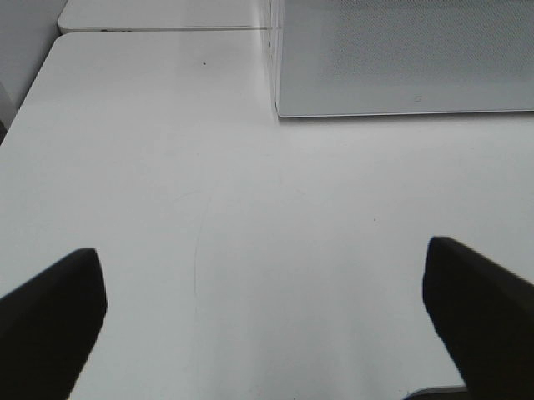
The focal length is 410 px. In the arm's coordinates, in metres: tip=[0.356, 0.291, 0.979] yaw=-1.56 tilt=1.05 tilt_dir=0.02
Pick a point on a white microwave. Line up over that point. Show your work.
White microwave: at (400, 58)
Spot straight below the gripper: below the picture
Gap right in the picture ≈ 0.156 m
Gap up in the picture ≈ 0.354 m
Picture right, in the arm's axes = (cos(yaw), sin(yaw)) = (cos(-1.56), sin(-1.56)) = (0.011, -1.000)
Picture up, in the arm's axes = (-sin(yaw), cos(yaw)) = (1.000, 0.011)
Move = gap right × picture right + gap up × picture up = 0.156 × (0.011, -1.000) + 0.354 × (1.000, 0.011) = (0.356, -0.152) m
Target = tip + move = (0.356, 0.291) + (0.356, -0.152) = (0.712, 0.139) m
Distance to move = √(0.356² + (-0.152)²) = 0.387 m
Lined up before the move (within 0.02 m)? 0.387 ≥ 0.02, so no
